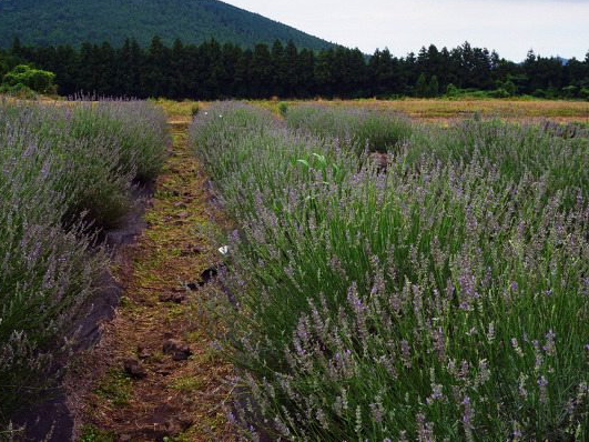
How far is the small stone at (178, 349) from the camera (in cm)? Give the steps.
Edge pixels: (162, 350), (190, 350)
Actual size ≈ 19.3 cm
Apparent size = 190 - 162 = 28 px
Focal length ≈ 500 px
Distance = focal length · actual size / apparent size = 500 · 19.3 / 28 = 344.6 cm
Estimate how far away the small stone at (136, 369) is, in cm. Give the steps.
Edge pixels: (122, 360), (146, 375)
Actual size ≈ 17.7 cm
Apparent size = √((146 - 122)² + (375 - 360)²) = 28 px
Distance = focal length · actual size / apparent size = 500 · 17.7 / 28 = 316.1 cm
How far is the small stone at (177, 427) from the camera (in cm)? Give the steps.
Edge pixels: (166, 435), (190, 417)
Actual size ≈ 16.2 cm
Apparent size = √((190 - 166)² + (435 - 417)²) = 30 px
Distance = focal length · actual size / apparent size = 500 · 16.2 / 30 = 270.0 cm
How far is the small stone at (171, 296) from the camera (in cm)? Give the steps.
Edge pixels: (159, 295), (184, 297)
Actual size ≈ 22.0 cm
Apparent size = √((184 - 159)² + (297 - 295)²) = 25 px
Distance = focal length · actual size / apparent size = 500 · 22.0 / 25 = 440.0 cm
